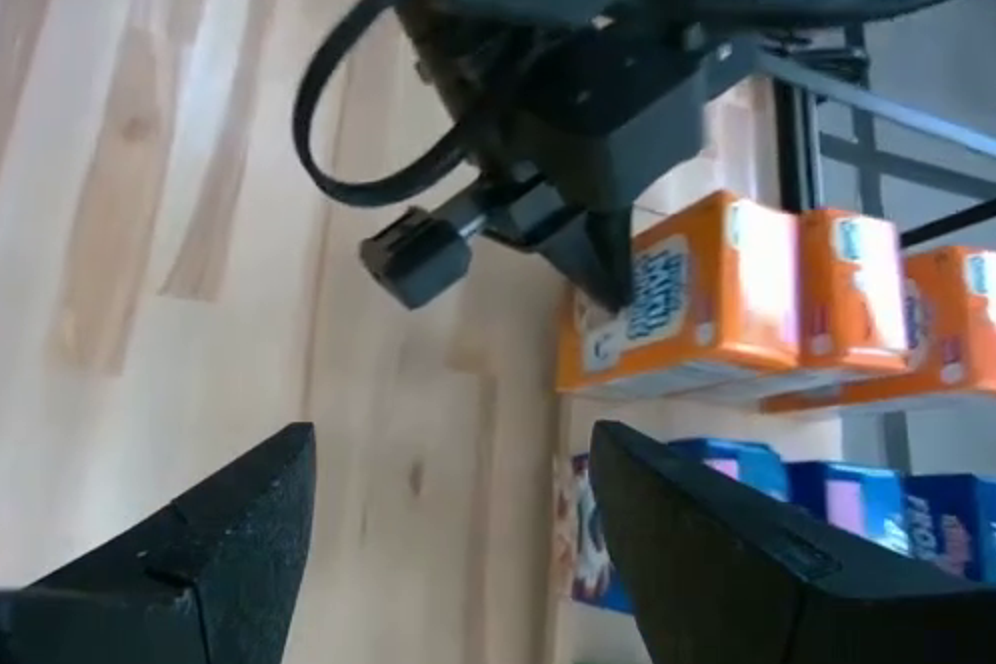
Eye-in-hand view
> Estimate how much forward motion is left before the fingertips come level with the orange box at x=965, y=299. In m, please. Leave out the unit.
0.196
> how far left or right do the fingers have to go to be in line with the orange box at x=965, y=299
In m, please. Leave out the unit. Positive means right.
0.250
